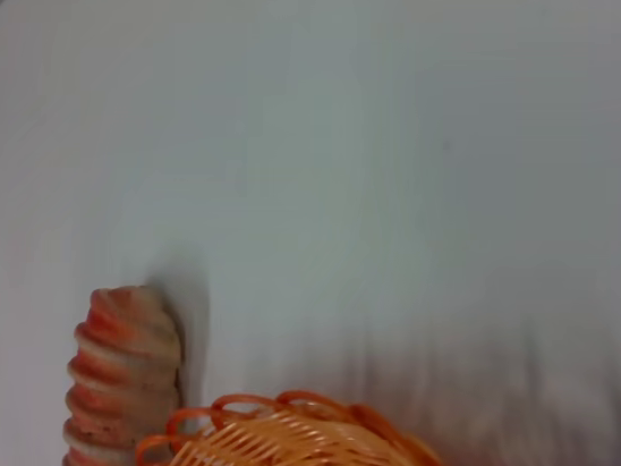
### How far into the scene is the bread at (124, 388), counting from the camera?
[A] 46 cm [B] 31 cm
B

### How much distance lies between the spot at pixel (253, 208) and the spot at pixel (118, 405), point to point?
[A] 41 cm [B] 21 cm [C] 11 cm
C

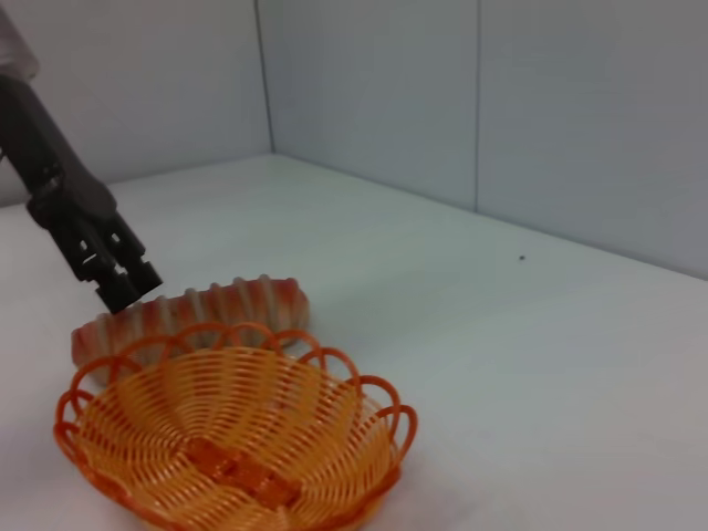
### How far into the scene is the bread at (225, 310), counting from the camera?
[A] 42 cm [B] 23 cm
A

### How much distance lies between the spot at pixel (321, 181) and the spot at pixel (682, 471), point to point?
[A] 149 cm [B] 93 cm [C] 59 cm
C

